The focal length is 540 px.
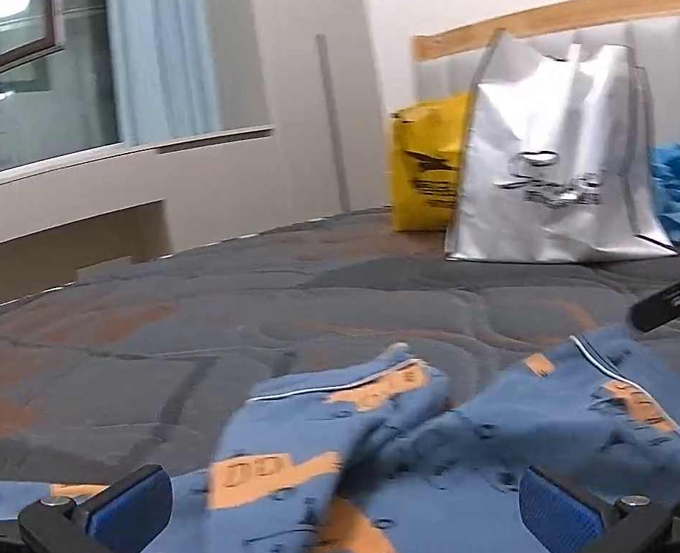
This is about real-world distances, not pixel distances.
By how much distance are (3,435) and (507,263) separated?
2.188 ft

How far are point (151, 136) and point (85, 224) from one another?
45.4 cm

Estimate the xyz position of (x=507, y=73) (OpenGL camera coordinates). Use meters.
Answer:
(0.242, 0.304, -0.735)

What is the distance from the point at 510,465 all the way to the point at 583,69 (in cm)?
64.2

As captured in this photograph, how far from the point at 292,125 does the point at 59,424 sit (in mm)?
1774

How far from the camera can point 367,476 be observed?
0.879 feet

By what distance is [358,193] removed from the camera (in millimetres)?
2232

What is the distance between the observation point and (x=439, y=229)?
3.515 feet

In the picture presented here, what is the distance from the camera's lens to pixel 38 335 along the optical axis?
75.0 cm

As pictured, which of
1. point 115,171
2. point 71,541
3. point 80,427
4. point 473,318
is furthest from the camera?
point 115,171

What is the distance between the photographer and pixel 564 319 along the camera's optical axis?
0.491 metres

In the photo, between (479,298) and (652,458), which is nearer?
(652,458)

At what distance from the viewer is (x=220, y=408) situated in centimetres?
40.9

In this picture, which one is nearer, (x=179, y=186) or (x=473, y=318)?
(x=473, y=318)

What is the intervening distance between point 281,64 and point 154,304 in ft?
4.762

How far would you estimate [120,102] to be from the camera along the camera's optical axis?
81.07 inches

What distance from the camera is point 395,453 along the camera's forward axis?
27.2cm

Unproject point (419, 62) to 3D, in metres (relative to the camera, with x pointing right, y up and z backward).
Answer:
(0.264, 0.734, -1.734)

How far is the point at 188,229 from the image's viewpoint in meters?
1.853

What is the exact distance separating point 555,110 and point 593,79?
0.280 ft

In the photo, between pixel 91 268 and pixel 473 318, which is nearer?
pixel 473 318

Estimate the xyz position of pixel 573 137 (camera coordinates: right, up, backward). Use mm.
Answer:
(313, 195, -671)

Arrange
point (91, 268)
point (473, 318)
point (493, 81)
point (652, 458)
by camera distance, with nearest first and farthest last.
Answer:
point (652, 458) < point (473, 318) < point (493, 81) < point (91, 268)
